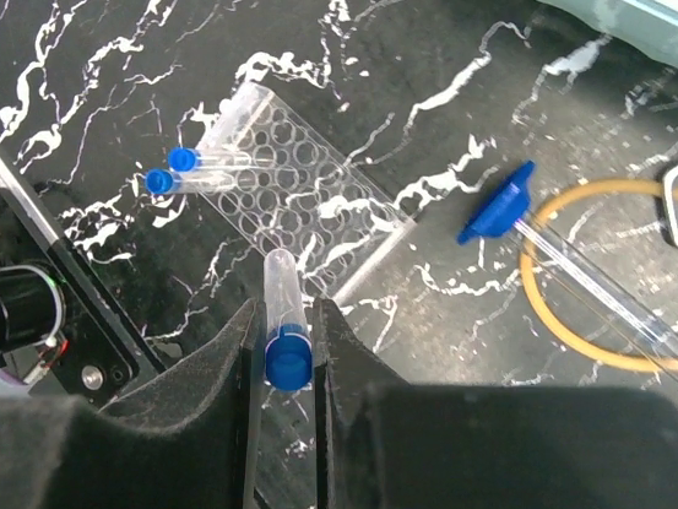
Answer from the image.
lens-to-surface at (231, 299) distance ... 38 centimetres
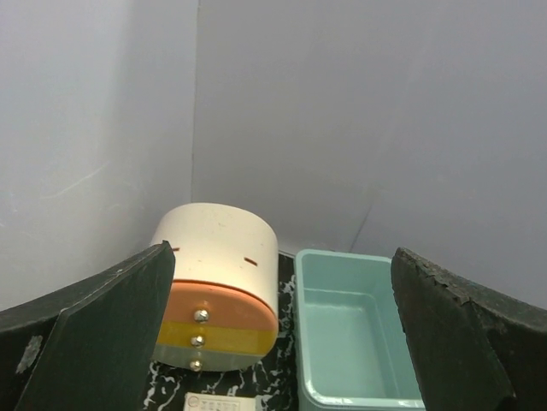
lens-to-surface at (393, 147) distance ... 70 centimetres
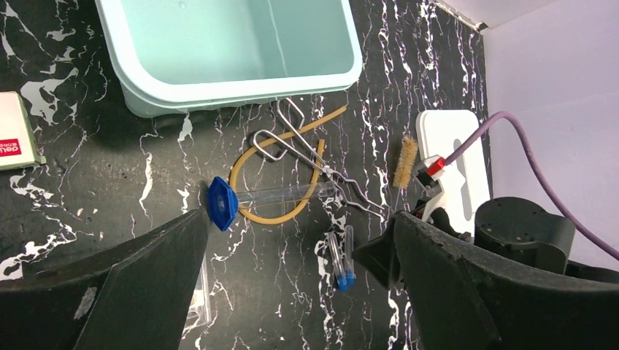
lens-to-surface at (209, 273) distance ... 35 centimetres
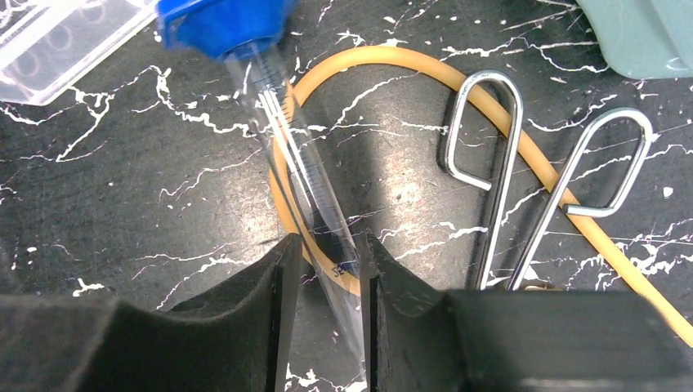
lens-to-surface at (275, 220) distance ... 17 centimetres
